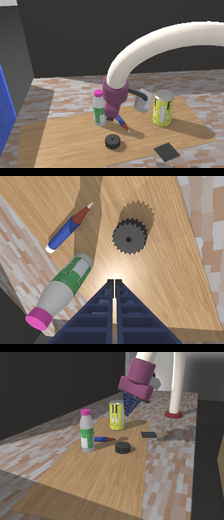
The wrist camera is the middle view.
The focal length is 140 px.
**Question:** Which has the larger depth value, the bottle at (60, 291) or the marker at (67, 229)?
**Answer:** marker

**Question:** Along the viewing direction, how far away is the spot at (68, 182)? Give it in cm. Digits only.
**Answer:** 20.3

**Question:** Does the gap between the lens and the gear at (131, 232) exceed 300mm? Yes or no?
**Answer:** No

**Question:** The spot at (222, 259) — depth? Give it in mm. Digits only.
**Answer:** 204

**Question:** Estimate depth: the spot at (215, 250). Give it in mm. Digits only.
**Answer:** 200

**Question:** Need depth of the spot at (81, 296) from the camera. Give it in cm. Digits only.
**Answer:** 35.1

